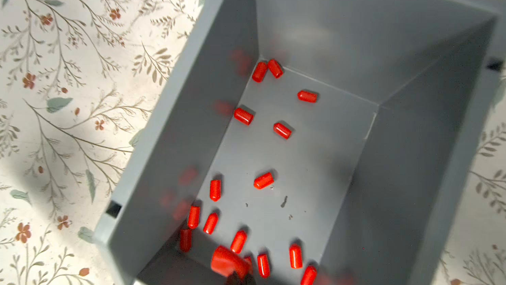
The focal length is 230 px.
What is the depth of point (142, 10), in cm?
26.8
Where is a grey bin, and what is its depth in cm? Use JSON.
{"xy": [392, 40], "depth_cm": 15.3}
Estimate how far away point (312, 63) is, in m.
0.21
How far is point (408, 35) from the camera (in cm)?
14.5
